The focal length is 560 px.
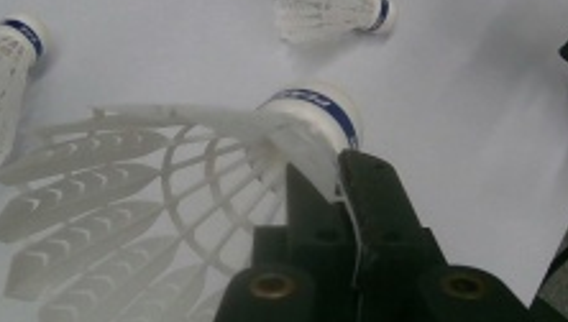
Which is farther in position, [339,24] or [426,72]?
[426,72]

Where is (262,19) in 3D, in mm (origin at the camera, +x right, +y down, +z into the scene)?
(-14, -92, 360)

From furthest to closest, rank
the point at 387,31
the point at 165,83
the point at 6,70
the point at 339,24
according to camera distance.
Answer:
1. the point at 387,31
2. the point at 339,24
3. the point at 165,83
4. the point at 6,70

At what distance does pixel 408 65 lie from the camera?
383 millimetres

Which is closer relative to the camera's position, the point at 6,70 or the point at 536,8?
the point at 6,70

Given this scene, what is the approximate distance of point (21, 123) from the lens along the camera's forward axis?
0.280 m

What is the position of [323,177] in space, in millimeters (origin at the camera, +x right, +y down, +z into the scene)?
(8, 3, 116)

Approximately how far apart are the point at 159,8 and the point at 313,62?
0.101 m

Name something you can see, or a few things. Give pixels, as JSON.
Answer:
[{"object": "held shuttlecock", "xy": [188, 169]}]

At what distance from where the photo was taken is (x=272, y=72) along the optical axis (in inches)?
13.53

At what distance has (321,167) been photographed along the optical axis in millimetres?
124

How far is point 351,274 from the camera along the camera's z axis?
0.085 m

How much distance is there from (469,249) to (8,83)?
0.273 meters

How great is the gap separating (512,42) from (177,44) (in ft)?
0.854

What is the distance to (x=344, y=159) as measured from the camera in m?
0.124

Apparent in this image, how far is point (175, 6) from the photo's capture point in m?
0.342

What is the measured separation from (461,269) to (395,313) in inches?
0.45

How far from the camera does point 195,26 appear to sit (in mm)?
340
